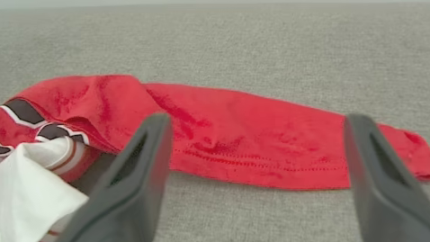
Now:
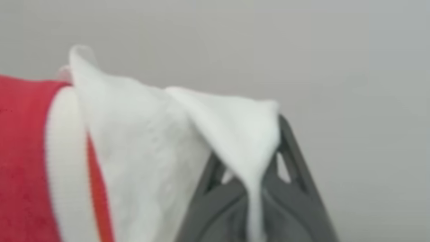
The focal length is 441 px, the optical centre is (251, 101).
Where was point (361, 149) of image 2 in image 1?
out of view
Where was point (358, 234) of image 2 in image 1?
out of view
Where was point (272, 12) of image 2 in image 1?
out of view
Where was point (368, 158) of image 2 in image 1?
out of view
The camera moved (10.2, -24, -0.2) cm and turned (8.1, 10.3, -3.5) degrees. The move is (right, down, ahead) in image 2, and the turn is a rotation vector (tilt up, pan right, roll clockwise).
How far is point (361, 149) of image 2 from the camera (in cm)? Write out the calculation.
Match in image 1: out of view, so can't triangulate
Estimated depth ~ 57.0 cm
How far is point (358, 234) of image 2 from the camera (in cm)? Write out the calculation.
Match in image 1: out of view, so can't triangulate
Estimated depth ~ 64.3 cm
